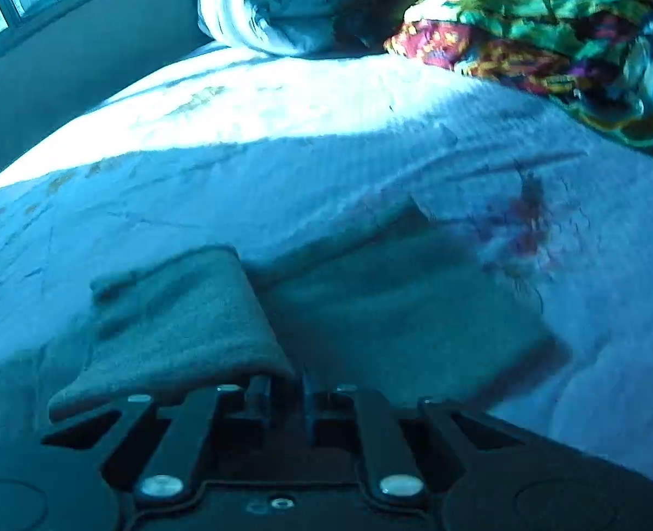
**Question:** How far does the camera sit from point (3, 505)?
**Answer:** 3.8 cm

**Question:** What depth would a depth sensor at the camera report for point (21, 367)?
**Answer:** 25.0 cm

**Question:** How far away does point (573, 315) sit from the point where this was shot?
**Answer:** 18.4 cm

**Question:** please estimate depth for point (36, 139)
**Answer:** 129.5 cm

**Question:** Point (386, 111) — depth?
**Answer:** 41.0 cm

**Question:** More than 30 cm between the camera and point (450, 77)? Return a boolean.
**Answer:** true

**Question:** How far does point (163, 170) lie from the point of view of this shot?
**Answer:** 43.8 cm

